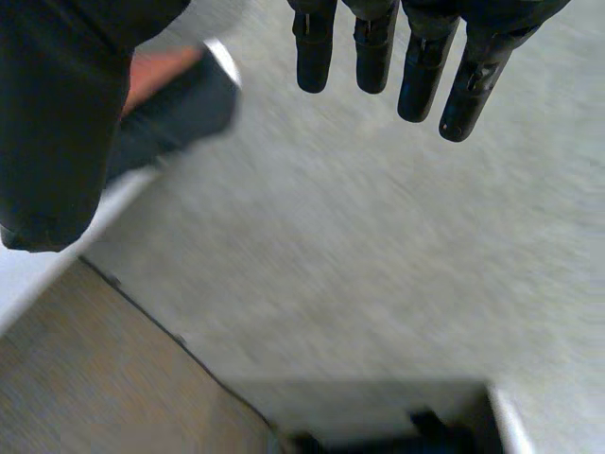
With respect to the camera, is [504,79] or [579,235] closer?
[504,79]

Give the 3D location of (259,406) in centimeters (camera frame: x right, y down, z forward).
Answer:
(-13.6, 62.6, 127.3)

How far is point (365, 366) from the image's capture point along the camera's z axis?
1.042 metres

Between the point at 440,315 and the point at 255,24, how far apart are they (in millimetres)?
733

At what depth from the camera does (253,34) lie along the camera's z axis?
1.936 feet

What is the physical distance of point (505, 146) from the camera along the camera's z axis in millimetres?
630

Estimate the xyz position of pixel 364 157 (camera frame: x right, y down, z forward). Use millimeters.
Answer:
(119, -121, 682)

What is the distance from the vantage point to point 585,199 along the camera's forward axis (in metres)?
0.663

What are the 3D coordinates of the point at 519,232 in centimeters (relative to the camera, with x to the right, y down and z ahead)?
(43.0, 1.6, 72.2)

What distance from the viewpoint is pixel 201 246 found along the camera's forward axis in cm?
87.6

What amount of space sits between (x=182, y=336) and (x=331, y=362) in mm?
443

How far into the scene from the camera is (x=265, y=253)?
855 millimetres

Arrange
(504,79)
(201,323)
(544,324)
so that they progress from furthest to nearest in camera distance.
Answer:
(201,323) > (544,324) > (504,79)

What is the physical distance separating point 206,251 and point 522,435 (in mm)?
986

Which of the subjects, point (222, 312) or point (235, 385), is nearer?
point (222, 312)

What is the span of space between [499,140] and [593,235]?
0.938 feet

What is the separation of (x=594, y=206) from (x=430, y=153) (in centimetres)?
31.6

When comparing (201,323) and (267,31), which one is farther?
(201,323)

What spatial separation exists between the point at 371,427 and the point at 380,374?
309 millimetres

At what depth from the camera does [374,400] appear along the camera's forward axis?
113.9cm

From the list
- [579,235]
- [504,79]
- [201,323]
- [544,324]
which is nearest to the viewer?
[504,79]

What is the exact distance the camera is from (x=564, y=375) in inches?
37.02

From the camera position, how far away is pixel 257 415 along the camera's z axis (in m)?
1.330
